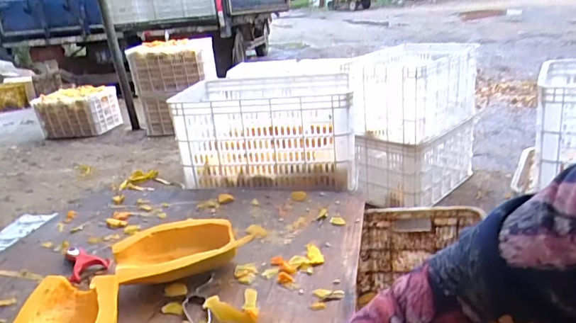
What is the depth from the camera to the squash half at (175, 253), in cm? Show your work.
Opposite edges: (114, 268), (235, 238)
Actual span across the line of sight ≈ 23.4 cm
Span in pixels = √((235 − 114)² + (268 − 238)²) = 125 px
Focal length ≈ 430 px
Distance from the camera = focal length × actual span / span in pixels = 430 × 23.4 / 125 = 80.5 cm
